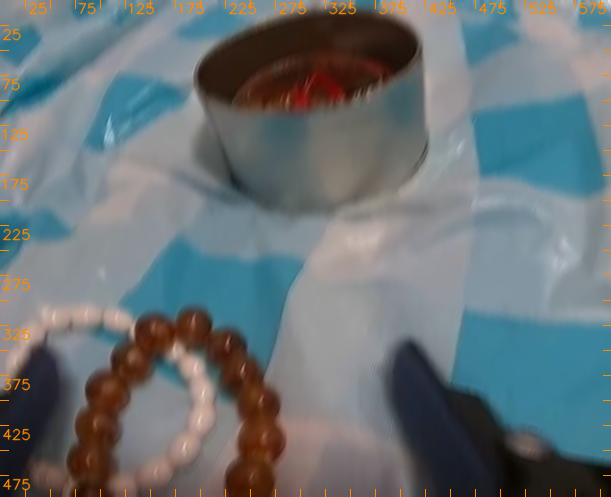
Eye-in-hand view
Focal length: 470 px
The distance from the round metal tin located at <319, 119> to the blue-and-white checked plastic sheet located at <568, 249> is 0.10 meters.
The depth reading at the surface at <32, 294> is 0.15 meters.
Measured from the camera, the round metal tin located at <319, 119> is 0.16 meters away.
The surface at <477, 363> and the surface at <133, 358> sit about 0.10 meters from each other.
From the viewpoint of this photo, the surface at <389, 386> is 0.12 meters away.
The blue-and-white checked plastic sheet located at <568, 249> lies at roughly 0.15 meters from the camera.
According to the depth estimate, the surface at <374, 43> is 0.21 meters from the camera.
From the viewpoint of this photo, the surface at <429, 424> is 0.10 meters away.
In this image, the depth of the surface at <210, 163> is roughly 0.22 meters.
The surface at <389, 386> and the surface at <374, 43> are 0.16 meters apart.
